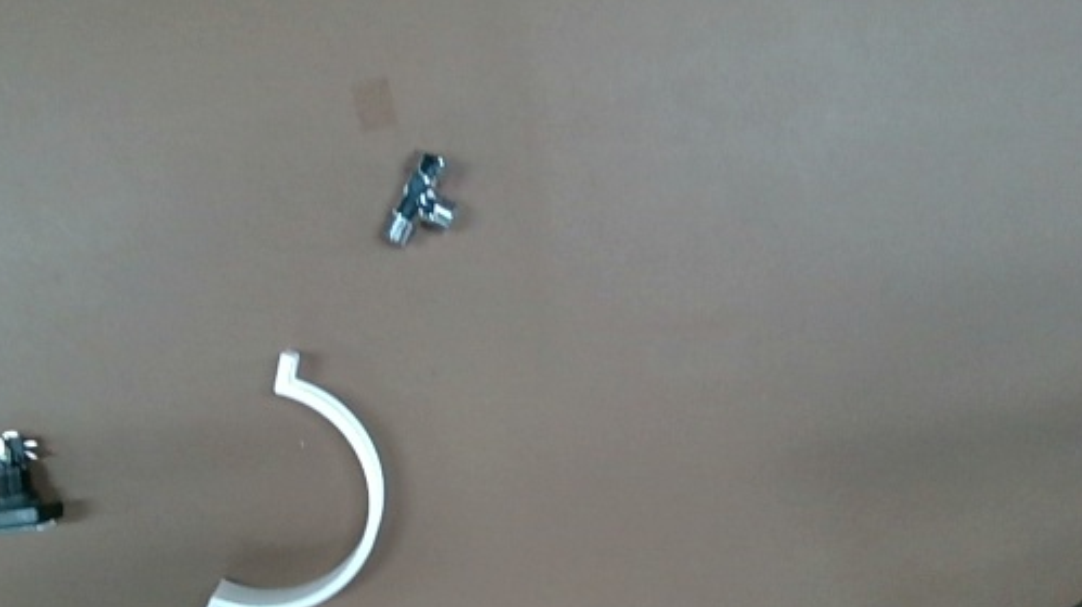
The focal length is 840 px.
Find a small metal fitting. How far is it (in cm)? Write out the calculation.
Location: (423, 207)
Endpoints: (401, 193), (453, 219)
Size in pixels = √((453 - 401)² + (219 - 193)²) = 58 px
Real size ≈ 3.6 cm
Depth = focal length × real size / size in pixels = 840 × 3.6 / 58 = 52.1 cm
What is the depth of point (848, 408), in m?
0.55
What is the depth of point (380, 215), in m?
0.54
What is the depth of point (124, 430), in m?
0.56
